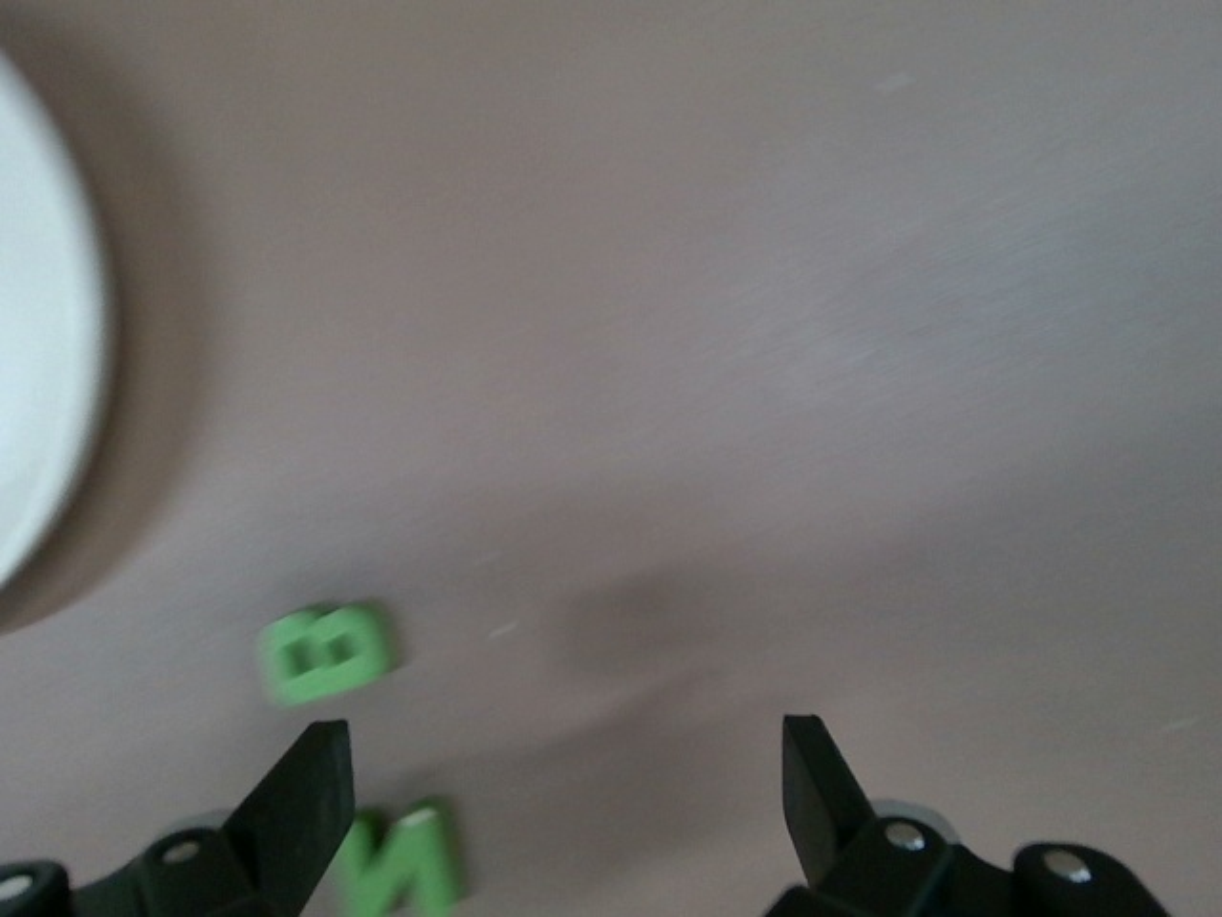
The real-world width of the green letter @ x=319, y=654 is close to 25 mm.
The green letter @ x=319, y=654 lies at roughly 210 mm from the camera.
